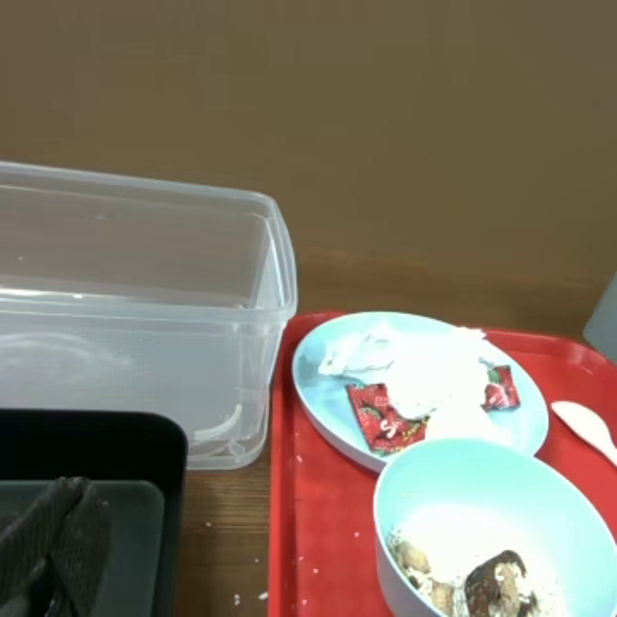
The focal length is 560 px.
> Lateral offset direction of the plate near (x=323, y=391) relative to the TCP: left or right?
left
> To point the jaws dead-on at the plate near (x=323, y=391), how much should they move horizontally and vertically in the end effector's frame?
3.5 cm left, 14.3 cm down
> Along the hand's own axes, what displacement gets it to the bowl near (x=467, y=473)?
5.2 cm right, 14.5 cm down, 16.7 cm forward
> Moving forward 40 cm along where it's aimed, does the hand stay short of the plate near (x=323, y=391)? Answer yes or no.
no
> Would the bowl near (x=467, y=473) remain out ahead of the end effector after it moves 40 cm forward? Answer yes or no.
no
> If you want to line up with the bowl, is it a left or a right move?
right
